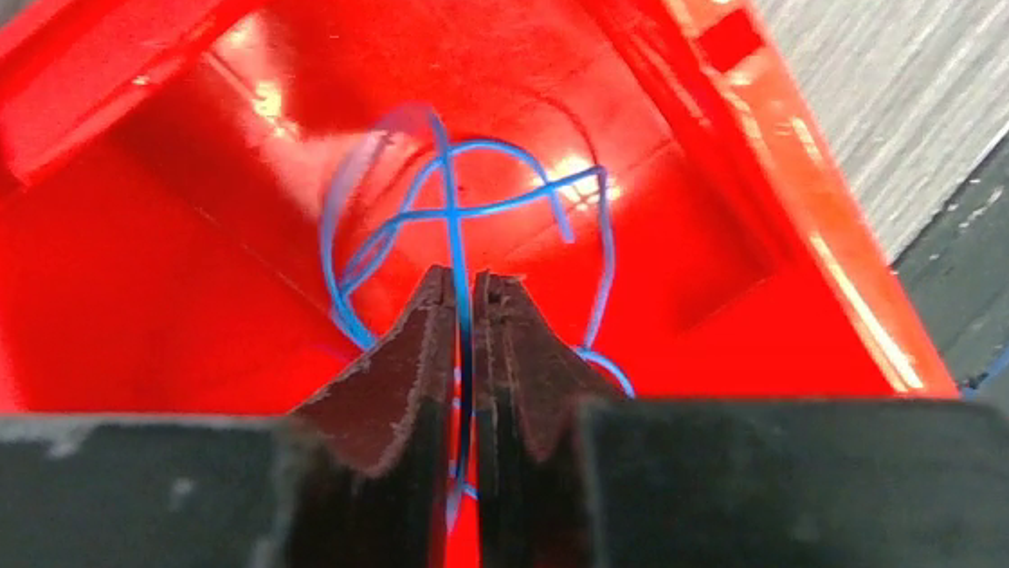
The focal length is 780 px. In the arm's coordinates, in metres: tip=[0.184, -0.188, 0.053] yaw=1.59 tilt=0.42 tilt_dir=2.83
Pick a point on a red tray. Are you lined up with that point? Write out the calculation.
Red tray: pixel (736, 78)
Spot straight below the gripper: (450, 185)
Offset right in the image ≈ 0.028 m
Offset up in the image ≈ 0.052 m
Image right, in the arm's axes = (cos(yaw), sin(yaw)) = (cos(1.59), sin(1.59)) = (-0.019, 1.000)
Image up, in the arm's axes = (-sin(yaw), cos(yaw)) = (-1.000, -0.019)
Move = offset right × image right + offset up × image up = 0.028 × (-0.019, 1.000) + 0.052 × (-1.000, -0.019) = (-0.053, 0.027) m
Goal = tip + move = (0.184, -0.188) + (-0.053, 0.027) = (0.131, -0.161) m
Distance to move = √((-0.053)² + 0.027²) = 0.059 m
Lined up (within 0.02 m)? 0.059 ≥ 0.02, so no
